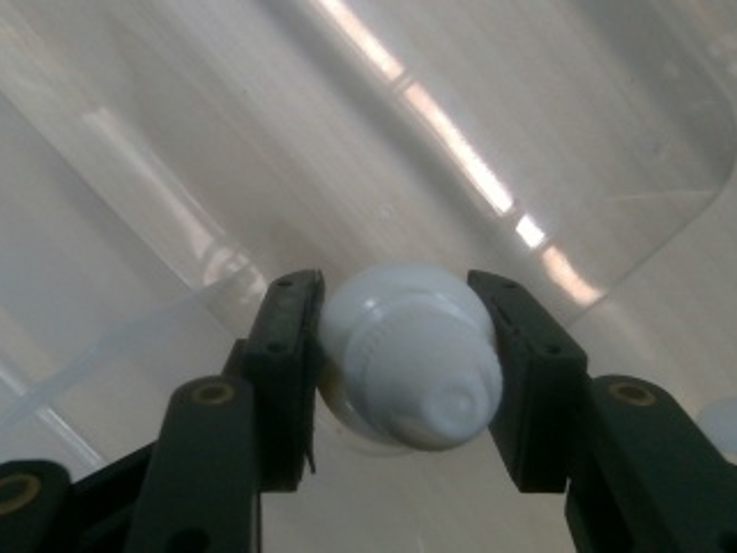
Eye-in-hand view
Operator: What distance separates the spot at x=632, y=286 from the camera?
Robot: 18.0cm
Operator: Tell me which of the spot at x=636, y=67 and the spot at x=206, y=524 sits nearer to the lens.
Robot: the spot at x=206, y=524
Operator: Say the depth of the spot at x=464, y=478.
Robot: 18.9cm
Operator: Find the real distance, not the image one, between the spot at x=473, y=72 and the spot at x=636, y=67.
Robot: 5.4cm
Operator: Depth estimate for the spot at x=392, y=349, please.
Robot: 7.5cm
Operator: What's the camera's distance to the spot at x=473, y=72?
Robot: 16.6cm
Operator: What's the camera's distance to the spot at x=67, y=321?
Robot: 17.5cm
